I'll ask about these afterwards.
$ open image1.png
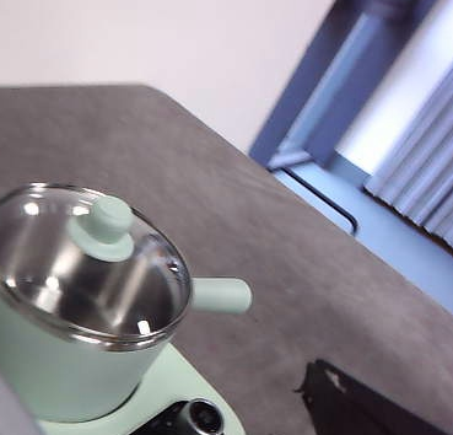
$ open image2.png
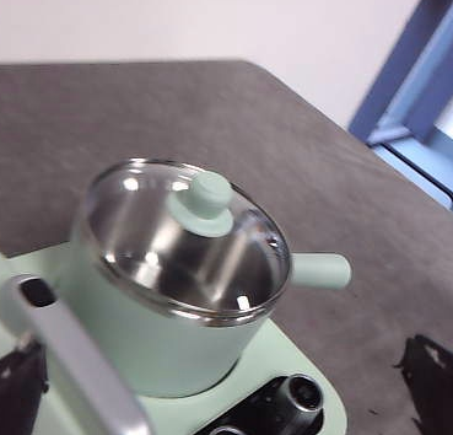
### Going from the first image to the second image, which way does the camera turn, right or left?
left

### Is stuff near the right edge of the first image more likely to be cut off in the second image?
yes

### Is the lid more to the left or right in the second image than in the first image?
right

